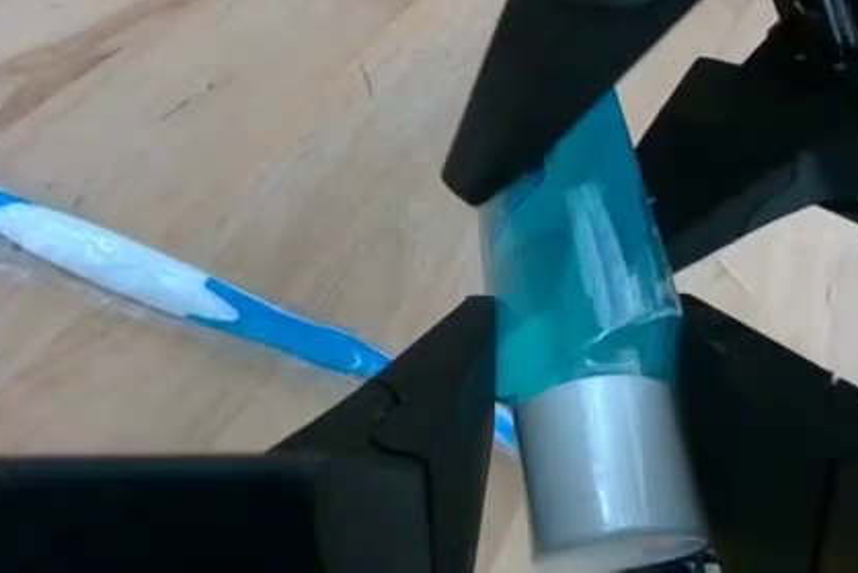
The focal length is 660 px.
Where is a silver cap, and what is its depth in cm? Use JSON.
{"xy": [608, 487], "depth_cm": 8.4}
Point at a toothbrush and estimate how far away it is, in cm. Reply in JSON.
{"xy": [111, 261], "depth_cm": 16.8}
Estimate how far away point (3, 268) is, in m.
0.16
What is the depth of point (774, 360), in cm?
7.9
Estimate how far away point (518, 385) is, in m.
0.09
